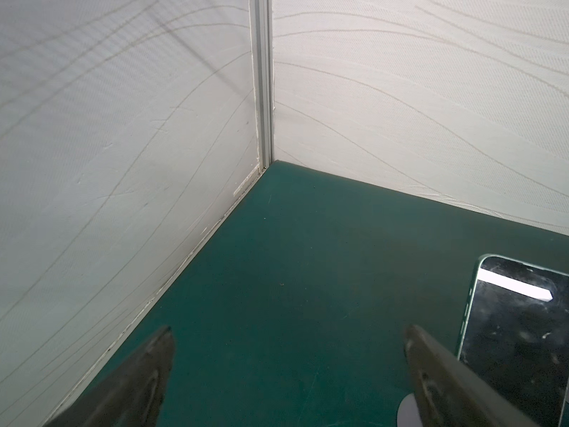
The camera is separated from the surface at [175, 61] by 314 mm.
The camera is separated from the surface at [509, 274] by 188 mm.
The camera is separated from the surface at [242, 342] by 308 mm.
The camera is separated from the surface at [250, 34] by 448 mm.
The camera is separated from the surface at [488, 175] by 447 mm.
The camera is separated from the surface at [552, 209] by 434 mm.
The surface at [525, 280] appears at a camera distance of 185 mm.
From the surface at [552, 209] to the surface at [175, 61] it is 681 mm.
